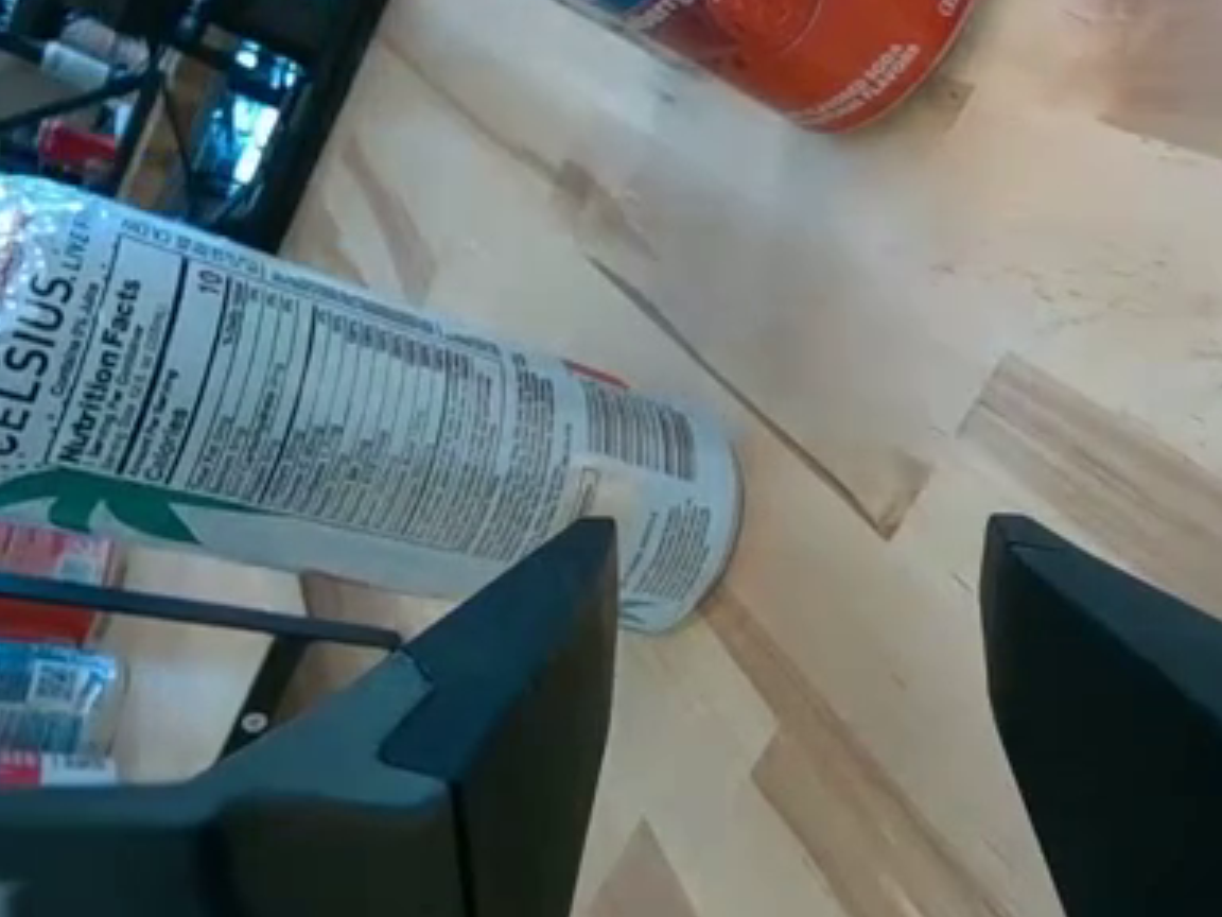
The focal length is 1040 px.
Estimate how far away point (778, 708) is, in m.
0.219
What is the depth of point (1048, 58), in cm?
20.8
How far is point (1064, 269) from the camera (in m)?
0.192
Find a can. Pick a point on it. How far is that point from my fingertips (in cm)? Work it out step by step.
Where the fingertips would meet: at (820, 582), depth ≈ 10.9 cm
Can: at (157, 390), depth ≈ 16.4 cm
Forward = object depth − fingertip depth = 16.4 − 10.9 = 5.5 cm
Right of the fingertips ≈ -10.0 cm
Down from the fingertips ≈ -2.1 cm
Total distance = √(forward² + right² + down²) = √(5.5² + (-10.0)² + (-2.1)²) = 11.6 cm
